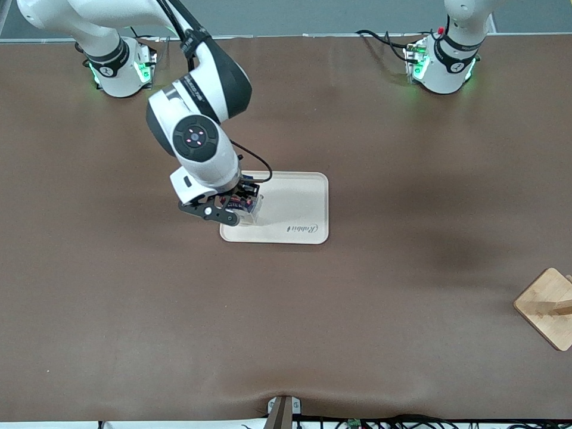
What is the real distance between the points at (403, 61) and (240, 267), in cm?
86.6
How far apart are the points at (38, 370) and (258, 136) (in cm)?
87.3
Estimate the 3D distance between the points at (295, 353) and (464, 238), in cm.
56.3
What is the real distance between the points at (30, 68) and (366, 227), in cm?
123.3
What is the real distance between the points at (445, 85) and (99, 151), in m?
1.10
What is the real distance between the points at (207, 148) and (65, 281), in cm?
75.3
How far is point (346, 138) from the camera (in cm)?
121.6
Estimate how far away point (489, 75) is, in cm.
128.8
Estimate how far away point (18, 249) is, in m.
1.11
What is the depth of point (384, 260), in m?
1.07
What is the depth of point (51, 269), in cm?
109.4
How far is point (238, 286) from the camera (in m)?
1.06
